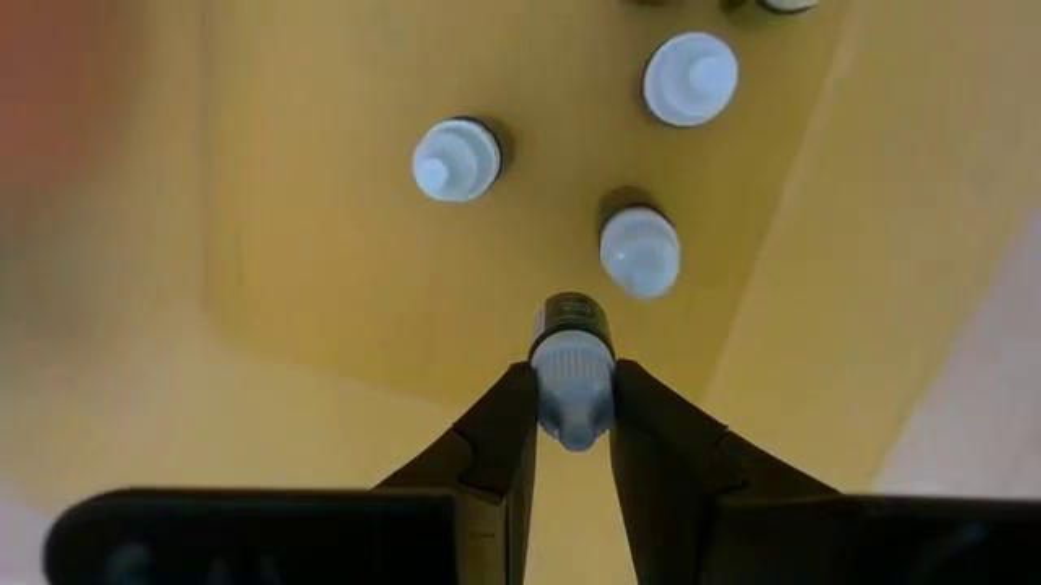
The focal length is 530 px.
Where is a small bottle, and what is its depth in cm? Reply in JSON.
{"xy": [457, 156], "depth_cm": 10.5}
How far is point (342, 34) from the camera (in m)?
0.14
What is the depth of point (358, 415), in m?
0.18
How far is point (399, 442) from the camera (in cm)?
18.2
